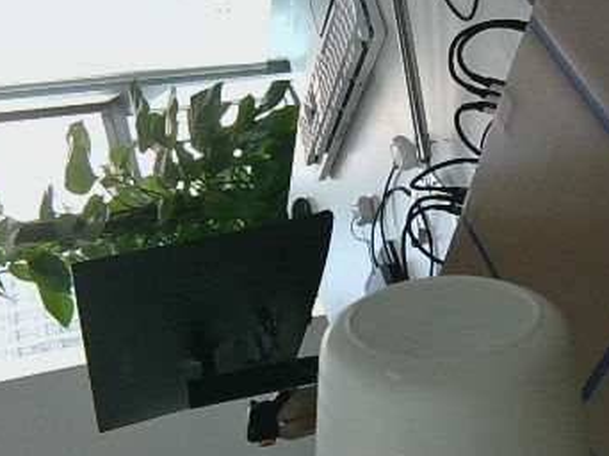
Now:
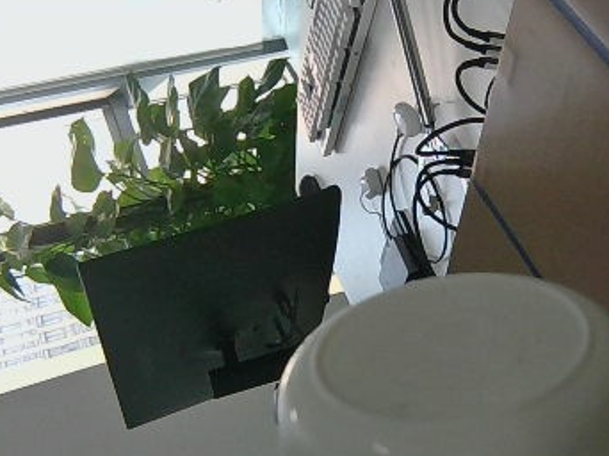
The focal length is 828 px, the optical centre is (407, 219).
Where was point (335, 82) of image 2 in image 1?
[337, 110]
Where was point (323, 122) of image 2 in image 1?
[321, 147]
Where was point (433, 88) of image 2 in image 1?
[432, 125]
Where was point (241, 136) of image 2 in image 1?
[237, 152]
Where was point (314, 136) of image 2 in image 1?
[311, 159]
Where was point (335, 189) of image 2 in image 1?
[328, 214]
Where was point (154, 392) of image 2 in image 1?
[130, 398]
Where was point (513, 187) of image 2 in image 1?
[501, 228]
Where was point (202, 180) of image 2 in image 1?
[194, 193]
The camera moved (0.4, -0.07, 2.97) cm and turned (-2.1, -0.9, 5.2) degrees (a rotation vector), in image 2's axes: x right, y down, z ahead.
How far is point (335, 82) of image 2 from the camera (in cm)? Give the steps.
Match in image 1: (337, 110)
Lens distortion: small
Corrected for the turn = (337, 110) rotated by (2.1, 0.9, -5.2) degrees = (339, 85)
Disparity in x = 339 - 335 = 4 px, too small to triangulate
Estimated depth ≈ 128.6 cm
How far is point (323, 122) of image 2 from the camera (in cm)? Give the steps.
Match in image 1: (321, 147)
Lens distortion: small
Corrected for the turn = (321, 147) rotated by (2.1, 0.9, -5.2) degrees = (326, 124)
Disparity in x = 326 - 323 = 3 px, too small to triangulate
Estimated depth ≈ 139.3 cm
